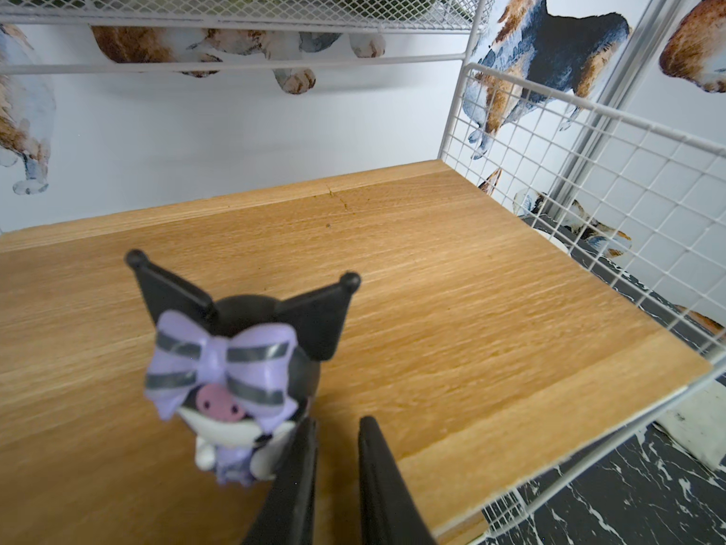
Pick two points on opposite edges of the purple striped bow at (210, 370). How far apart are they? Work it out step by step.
Real span: about 2.8 cm
Endpoints: (150, 363), (288, 380)
Apparent span = sqrt((288 - 150)^2 + (380 - 363)^2) = 139 px
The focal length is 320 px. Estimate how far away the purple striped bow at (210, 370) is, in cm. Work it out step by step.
Depth = focal length * real span / apparent span = 320 * 2.8 / 139 = 6.4 cm
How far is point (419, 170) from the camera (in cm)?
24.4
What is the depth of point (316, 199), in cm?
20.8
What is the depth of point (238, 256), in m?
0.165
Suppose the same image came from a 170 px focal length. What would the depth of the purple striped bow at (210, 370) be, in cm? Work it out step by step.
Depth = focal length * real span / apparent span = 170 * 2.8 / 139 = 3.4 cm
